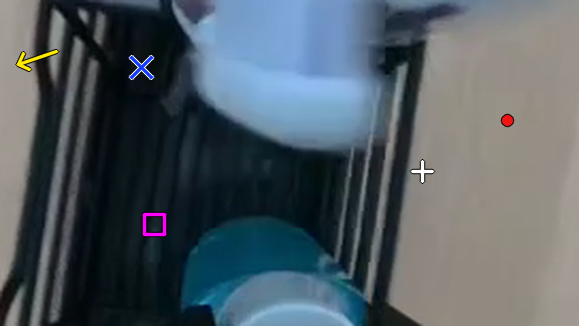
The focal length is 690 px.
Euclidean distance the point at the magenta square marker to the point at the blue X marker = 2 inches
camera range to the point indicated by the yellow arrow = 9 inches
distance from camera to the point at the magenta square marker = 8 inches
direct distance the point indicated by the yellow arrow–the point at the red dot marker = 6 inches
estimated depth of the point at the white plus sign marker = 9 inches
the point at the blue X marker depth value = 8 inches
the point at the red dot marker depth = 9 inches
